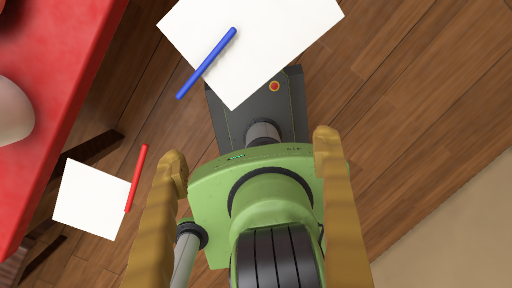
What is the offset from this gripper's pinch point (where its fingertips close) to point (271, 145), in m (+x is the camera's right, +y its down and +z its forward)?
(0.045, -0.002, 0.393)

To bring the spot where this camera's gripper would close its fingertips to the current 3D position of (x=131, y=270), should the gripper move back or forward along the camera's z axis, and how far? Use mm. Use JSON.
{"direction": "back", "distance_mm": 99}

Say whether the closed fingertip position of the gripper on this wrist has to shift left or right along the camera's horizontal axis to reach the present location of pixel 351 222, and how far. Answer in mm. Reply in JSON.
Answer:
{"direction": "right", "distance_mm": 38}

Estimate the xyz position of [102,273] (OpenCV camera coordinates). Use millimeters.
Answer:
(-1213, 1024, 1758)

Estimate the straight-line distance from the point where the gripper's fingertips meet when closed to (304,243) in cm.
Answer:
21.6

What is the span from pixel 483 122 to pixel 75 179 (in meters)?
2.035

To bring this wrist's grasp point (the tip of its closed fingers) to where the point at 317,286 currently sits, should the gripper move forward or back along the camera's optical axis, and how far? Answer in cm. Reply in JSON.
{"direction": "forward", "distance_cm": 11.9}

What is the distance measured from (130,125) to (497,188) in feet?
7.384

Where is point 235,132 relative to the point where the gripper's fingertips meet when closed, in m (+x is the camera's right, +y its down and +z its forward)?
(-0.097, -0.063, 0.934)

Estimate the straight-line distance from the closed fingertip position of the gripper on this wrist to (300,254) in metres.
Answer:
0.214

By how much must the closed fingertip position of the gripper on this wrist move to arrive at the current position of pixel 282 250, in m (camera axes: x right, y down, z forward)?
(0.043, 0.147, 0.145)

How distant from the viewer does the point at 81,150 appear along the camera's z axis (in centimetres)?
105.8

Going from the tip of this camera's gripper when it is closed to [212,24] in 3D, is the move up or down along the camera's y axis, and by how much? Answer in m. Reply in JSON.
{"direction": "up", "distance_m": 0.259}

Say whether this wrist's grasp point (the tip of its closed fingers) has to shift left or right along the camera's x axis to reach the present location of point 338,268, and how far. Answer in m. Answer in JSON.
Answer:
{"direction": "right", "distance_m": 0.028}

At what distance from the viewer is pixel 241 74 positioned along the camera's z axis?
0.507 meters

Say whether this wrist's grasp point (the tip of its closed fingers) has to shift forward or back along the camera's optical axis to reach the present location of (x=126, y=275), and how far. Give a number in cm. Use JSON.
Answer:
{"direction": "back", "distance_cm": 10.0}

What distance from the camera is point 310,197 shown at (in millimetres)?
520

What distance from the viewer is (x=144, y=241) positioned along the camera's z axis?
0.086 metres

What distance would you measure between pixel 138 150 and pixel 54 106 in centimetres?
90.5

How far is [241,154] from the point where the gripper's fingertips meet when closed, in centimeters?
37.1
